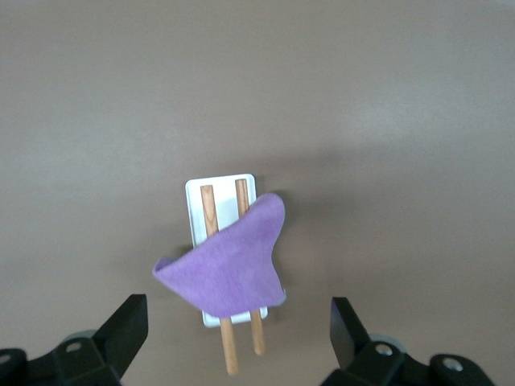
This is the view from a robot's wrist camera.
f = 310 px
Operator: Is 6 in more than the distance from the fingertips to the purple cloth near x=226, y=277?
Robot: no
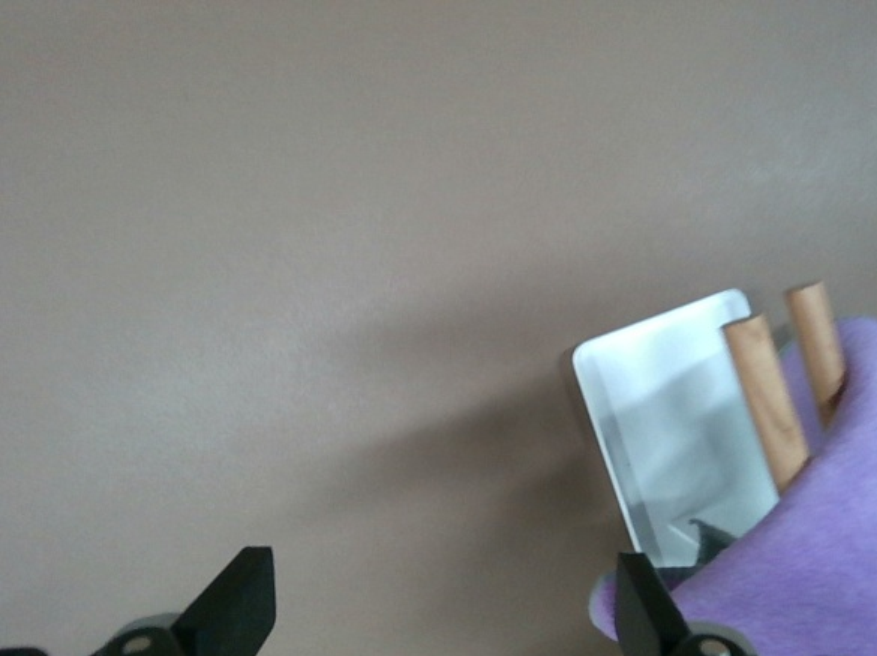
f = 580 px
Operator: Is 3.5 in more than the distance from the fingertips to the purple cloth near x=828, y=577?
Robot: no
